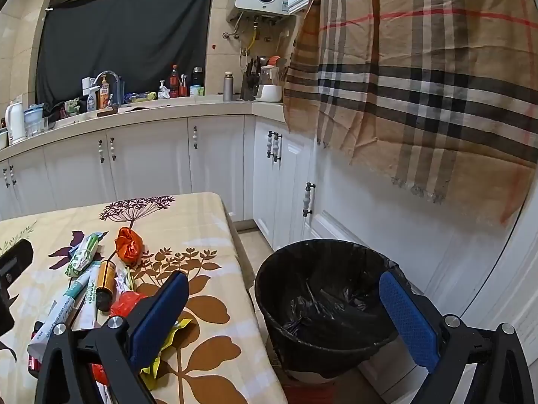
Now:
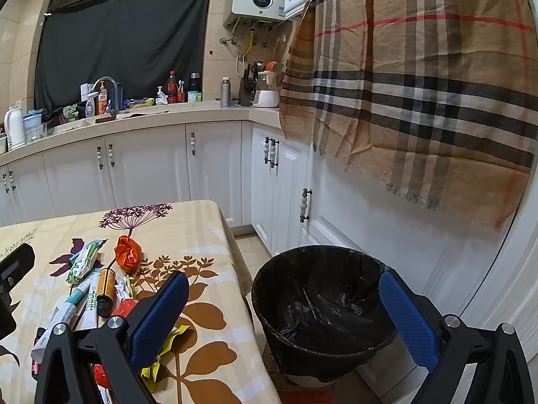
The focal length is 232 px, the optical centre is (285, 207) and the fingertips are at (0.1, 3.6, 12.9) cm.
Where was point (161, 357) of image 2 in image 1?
[162, 352]
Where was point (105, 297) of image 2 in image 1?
[105, 290]
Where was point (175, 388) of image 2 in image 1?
[177, 384]
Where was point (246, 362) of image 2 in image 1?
[250, 357]
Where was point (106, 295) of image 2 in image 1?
[105, 288]
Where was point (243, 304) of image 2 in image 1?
[247, 297]
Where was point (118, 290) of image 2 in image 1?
[118, 283]
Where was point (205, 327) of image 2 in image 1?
[207, 321]
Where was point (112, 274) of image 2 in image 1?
[112, 267]
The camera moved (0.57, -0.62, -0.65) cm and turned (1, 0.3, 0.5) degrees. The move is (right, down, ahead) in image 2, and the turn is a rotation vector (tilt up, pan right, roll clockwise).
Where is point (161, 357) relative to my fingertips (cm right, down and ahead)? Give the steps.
In image 1: (162, 352)
Lens distortion: too large to triangulate
Estimated depth ≈ 17.2 cm
Right of the camera ≈ -12.4 cm
Down from the camera ≈ 15.0 cm
Offset = (right, down, depth) − fingertips = (-12.4, 15.0, 17.2) − (0.1, 3.6, 12.9) = (-12.5, 11.4, 4.3) cm
Is that point where the fingertips would close? no
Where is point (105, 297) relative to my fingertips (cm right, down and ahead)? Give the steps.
In image 1: (105, 290)
Lens distortion: too large to triangulate
Estimated depth ≈ 20.4 cm
Right of the camera ≈ -22.0 cm
Down from the camera ≈ 11.0 cm
Offset = (right, down, depth) − fingertips = (-22.0, 11.0, 20.4) − (0.1, 3.6, 12.9) = (-22.1, 7.4, 7.5) cm
Is that point where the fingertips would close? no
